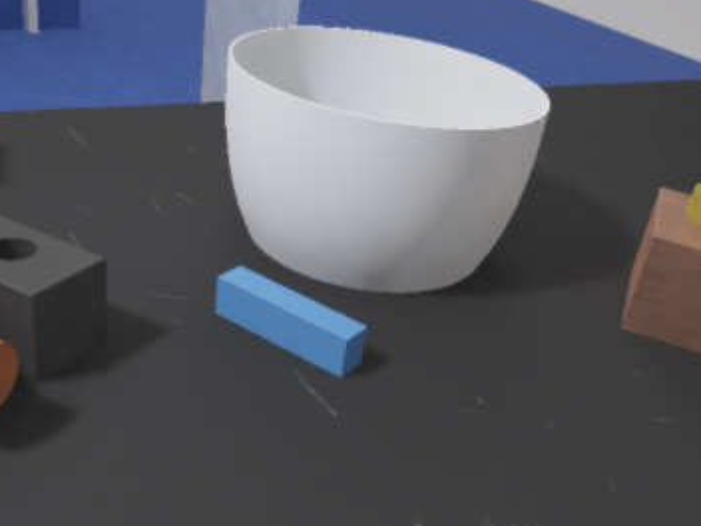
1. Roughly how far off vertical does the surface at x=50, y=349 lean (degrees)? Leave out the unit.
0
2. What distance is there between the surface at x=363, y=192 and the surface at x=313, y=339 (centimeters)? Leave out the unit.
8.3
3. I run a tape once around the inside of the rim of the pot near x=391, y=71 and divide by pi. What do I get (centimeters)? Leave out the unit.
18.6
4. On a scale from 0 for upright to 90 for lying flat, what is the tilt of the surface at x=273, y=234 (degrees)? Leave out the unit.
19
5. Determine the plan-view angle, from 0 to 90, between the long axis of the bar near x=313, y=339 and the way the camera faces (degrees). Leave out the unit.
60
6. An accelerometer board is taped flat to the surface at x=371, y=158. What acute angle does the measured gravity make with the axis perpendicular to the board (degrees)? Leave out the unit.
88
